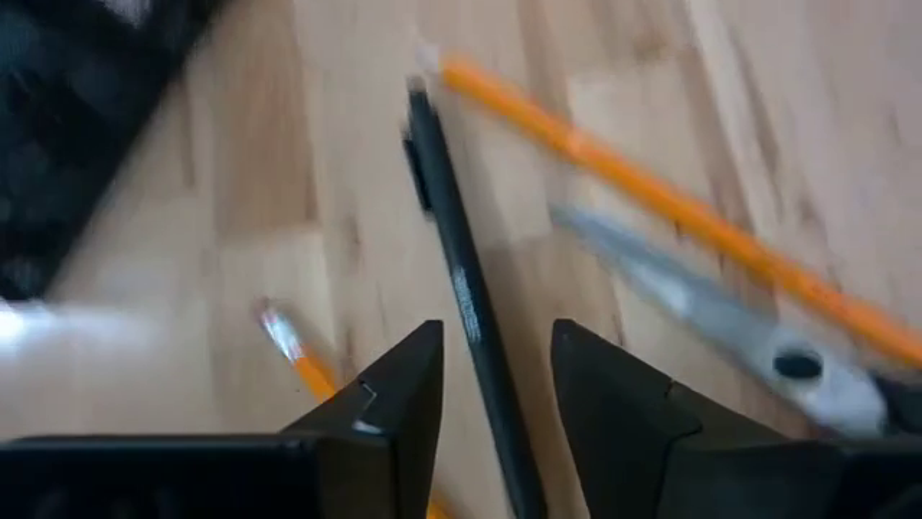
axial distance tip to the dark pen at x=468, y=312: 31 mm
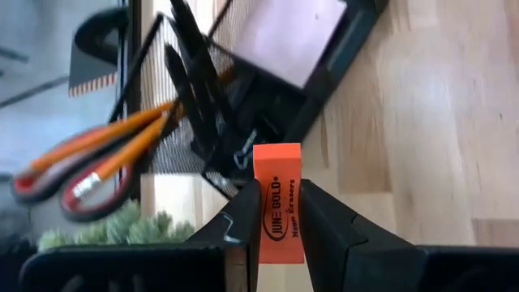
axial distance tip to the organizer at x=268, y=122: 118 mm
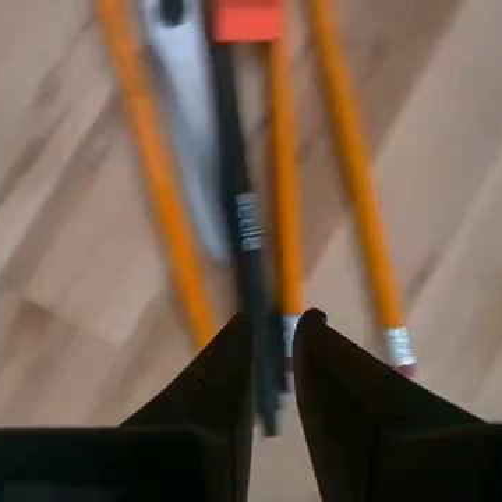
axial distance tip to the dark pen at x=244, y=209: 46 mm
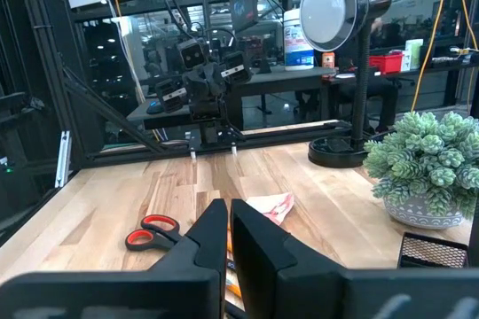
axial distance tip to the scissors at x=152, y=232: 253 mm
